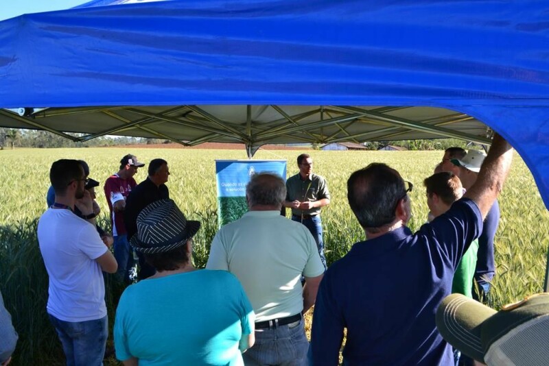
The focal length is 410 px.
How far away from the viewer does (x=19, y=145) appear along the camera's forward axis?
77.6 metres

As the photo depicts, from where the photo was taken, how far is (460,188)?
263cm

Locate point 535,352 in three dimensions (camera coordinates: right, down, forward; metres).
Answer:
(0.49, 0.32, 0.76)

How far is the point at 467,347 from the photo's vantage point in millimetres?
1008

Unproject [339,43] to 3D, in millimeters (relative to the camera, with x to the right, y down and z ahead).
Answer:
(228, -491, 1429)

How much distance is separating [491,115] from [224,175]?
4273 millimetres

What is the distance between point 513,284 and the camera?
146 inches

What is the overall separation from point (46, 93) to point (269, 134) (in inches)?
120

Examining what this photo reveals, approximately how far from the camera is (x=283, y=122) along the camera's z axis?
4.15m

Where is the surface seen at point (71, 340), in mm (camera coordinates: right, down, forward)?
(-1314, 1017, 2625)

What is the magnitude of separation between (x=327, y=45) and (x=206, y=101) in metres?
0.47

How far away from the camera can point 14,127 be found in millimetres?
3273

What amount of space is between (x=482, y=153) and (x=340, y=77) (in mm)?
2628

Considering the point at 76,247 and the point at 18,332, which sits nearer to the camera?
the point at 76,247

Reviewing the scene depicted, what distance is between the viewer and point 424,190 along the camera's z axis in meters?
11.0

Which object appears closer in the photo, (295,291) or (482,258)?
(295,291)

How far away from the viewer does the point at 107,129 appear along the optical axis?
3881 mm

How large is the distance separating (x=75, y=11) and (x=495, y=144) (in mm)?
1730

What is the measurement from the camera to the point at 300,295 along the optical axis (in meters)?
2.27

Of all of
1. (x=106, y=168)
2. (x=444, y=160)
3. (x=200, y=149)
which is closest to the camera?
(x=444, y=160)

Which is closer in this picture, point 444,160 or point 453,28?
point 453,28

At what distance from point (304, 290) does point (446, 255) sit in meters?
1.08

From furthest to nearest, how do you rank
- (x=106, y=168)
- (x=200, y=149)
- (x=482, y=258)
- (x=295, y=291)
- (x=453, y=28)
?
(x=200, y=149)
(x=106, y=168)
(x=482, y=258)
(x=295, y=291)
(x=453, y=28)
